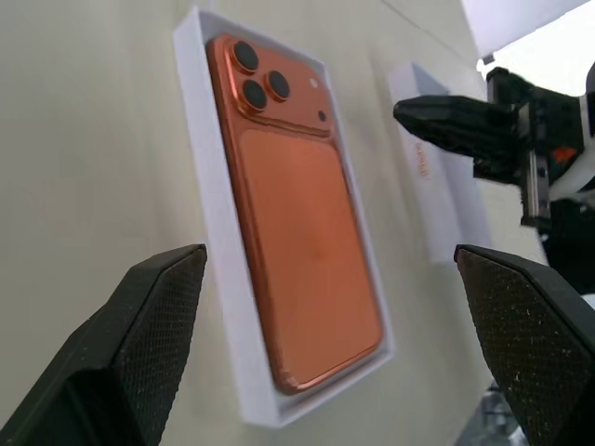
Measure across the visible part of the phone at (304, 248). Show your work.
Actual size ~ 15.7 cm
Opposite edges: (259, 45), (332, 375)
Size in the image = sqrt((332 - 259)**2 + (375 - 45)**2) = 338 px
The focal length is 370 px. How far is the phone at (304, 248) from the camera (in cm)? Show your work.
Depth = focal length * actual size / size in the image = 370 * 15.7 / 338 = 17.2 cm
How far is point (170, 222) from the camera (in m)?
0.148
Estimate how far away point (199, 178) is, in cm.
16.1
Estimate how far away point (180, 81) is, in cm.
16.8
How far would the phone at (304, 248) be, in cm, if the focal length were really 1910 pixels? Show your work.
Depth = focal length * actual size / size in the image = 1910 * 15.7 / 338 = 88.7 cm
